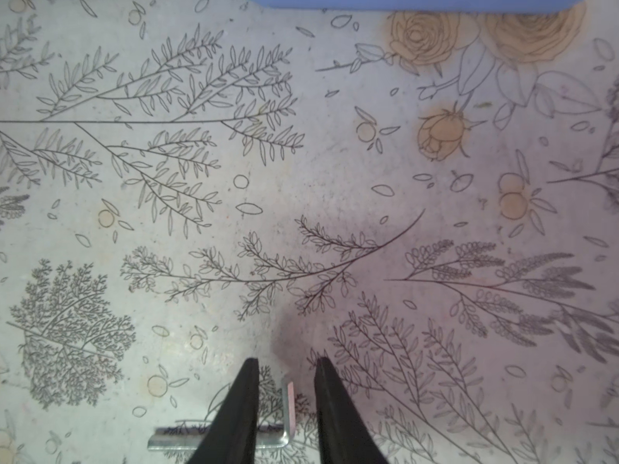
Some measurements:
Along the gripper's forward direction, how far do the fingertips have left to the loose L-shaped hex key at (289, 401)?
0.5 centimetres
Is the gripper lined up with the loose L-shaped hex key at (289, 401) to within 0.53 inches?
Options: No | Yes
No
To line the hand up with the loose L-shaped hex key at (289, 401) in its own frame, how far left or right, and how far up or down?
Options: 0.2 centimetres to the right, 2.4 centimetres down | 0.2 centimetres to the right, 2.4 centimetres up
0.2 centimetres to the right, 2.4 centimetres down
